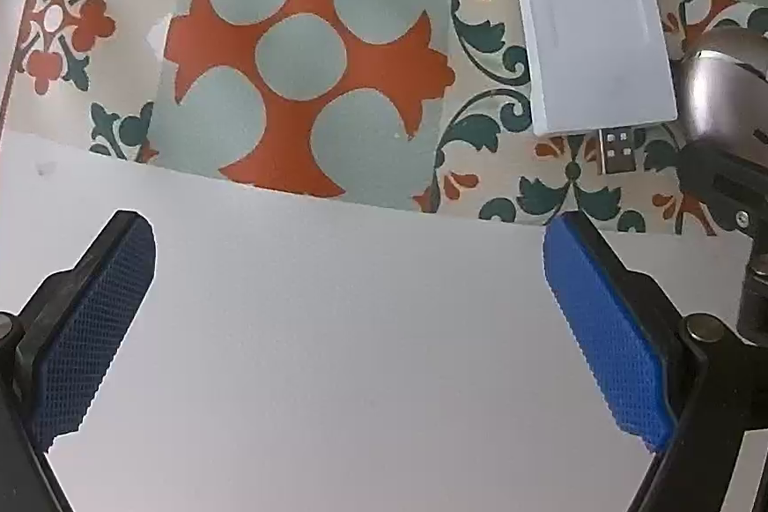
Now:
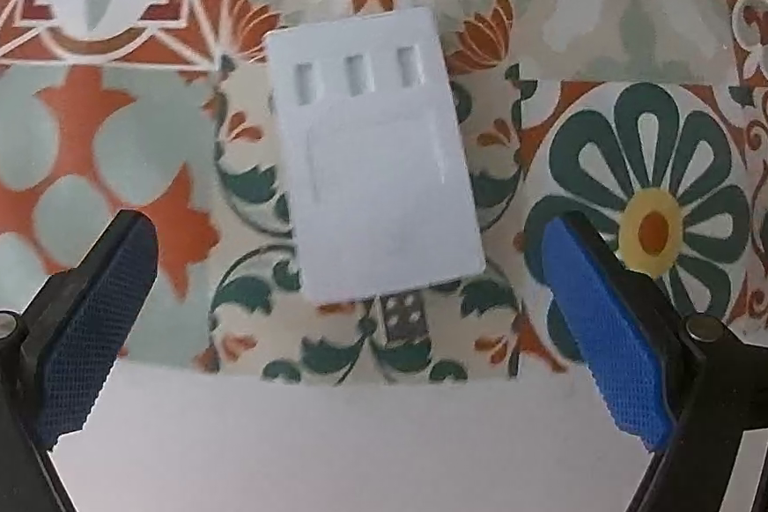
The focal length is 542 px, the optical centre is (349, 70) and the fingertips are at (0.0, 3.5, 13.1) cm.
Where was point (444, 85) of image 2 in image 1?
out of view
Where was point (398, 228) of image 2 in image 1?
[617, 74]
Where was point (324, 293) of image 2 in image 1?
[560, 122]
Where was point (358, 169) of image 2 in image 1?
[587, 22]
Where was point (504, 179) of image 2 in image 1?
[675, 60]
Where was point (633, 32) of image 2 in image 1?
out of view
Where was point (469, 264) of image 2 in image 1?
[666, 112]
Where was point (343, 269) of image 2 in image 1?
[575, 102]
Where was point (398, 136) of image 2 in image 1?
[615, 2]
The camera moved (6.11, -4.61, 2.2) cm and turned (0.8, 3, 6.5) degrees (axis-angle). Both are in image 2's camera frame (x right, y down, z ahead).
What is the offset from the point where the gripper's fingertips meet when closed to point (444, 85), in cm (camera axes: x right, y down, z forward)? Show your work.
Match in image 1: out of view, so can't triangulate
Depth ≈ 14.4 cm
Right of the camera = (x - centre x) · depth / focal length = (444 - 349) · 14.4 / 542 = 2.5 cm
Down from the camera = (y - centre y) · depth / focal length = (85 - 70) · 14.4 / 542 = 0.4 cm
Offset = (right, down, depth) - fingertips = (2.5, 0.4, 14.4) - (0.0, 3.5, 13.1) = (2.5, -3.1, 1.3) cm
Is that point where the fingertips would close? no
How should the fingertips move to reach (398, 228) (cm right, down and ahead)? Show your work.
Match in image 1: (617, 74)
Lens distortion: too large to triangulate
Depth ≈ 13.4 cm
Right of the camera = (x - centre x) · depth / focal length = (398 - 349) · 13.4 / 542 = 1.2 cm
Down from the camera = (y - centre y) · depth / focal length = (228 - 70) · 13.4 / 542 = 3.9 cm
Offset = (right, down, depth) - fingertips = (1.2, 3.9, 13.4) - (0.0, 3.5, 13.1) = (1.2, 0.4, 0.3) cm
Is that point where the fingertips would close? yes
